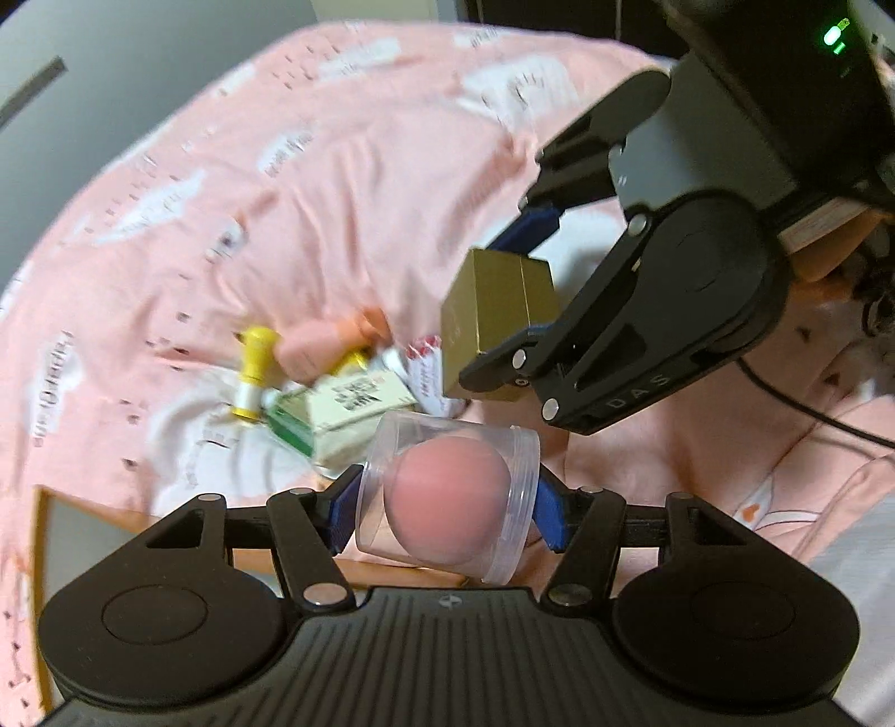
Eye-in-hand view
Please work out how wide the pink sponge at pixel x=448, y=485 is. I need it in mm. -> About 36 mm across.
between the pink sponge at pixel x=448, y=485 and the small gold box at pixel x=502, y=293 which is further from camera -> The more distant is the small gold box.
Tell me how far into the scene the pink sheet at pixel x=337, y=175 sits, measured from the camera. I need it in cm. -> The camera is 34.3 cm from the pink sheet at pixel x=337, y=175.
